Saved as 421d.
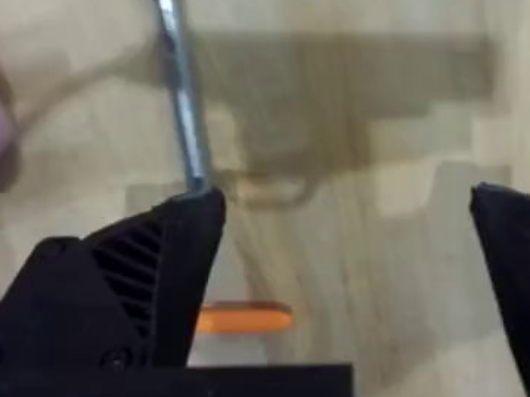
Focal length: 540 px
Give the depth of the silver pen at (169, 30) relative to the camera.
22.5cm.
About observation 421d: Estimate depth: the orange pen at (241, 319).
26.1cm.
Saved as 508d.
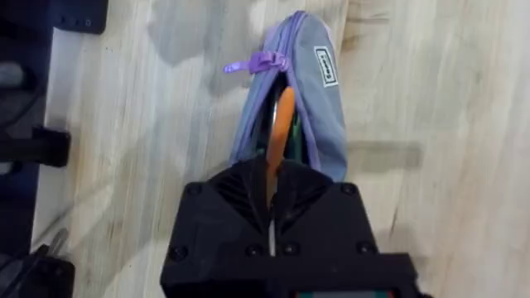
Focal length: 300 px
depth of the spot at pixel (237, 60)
35.5cm.
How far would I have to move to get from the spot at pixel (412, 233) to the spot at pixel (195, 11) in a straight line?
35.6cm.
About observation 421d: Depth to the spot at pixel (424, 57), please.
23.8cm.
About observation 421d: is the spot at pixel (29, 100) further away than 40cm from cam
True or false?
False.
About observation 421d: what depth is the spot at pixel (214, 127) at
24.3cm.
